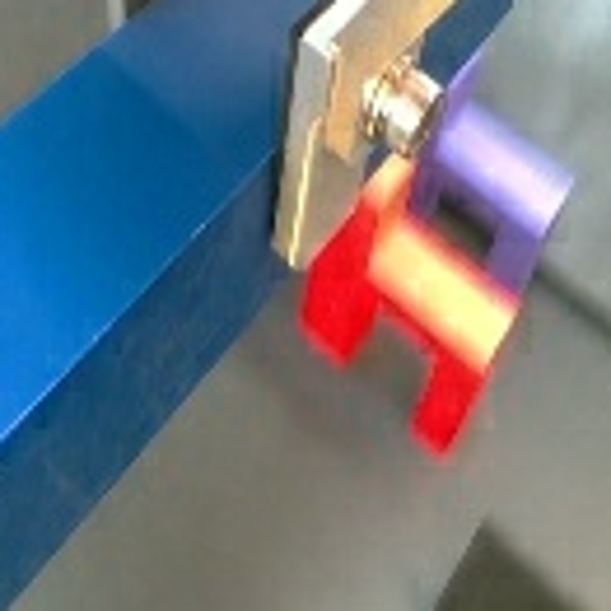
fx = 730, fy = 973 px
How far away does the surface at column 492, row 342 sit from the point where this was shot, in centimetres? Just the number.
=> 34.3
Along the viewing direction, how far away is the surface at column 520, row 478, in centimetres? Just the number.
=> 39.2
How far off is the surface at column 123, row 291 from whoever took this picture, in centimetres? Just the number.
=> 12.0
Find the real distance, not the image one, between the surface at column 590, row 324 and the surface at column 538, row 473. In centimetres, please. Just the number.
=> 8.6
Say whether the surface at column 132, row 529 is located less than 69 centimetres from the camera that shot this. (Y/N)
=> Y.
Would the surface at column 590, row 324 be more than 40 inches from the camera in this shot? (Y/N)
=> N.
